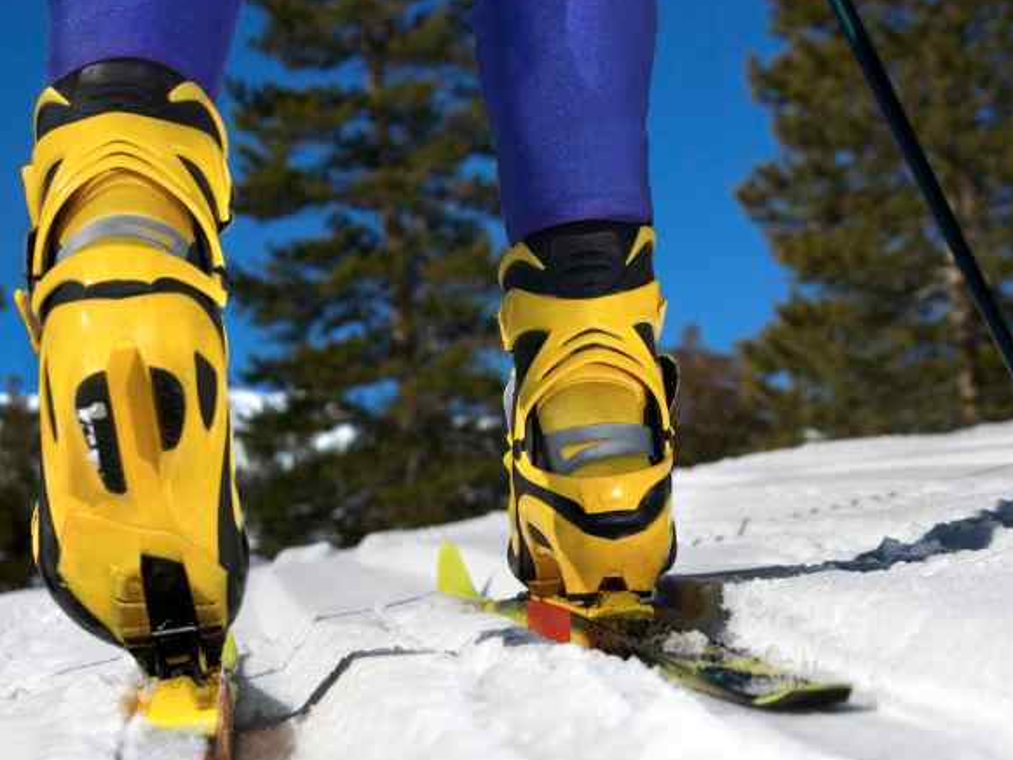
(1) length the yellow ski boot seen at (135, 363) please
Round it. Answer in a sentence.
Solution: In real life, the yellow ski boot seen at (135, 363) is about 31 cm long.
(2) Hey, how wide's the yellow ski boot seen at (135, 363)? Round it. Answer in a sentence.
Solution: The real width of the yellow ski boot seen at (135, 363) is roughly 9 cm.
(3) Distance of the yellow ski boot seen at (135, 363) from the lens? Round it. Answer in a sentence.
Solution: The yellow ski boot seen at (135, 363) lies at roughly 59 cm from the camera.
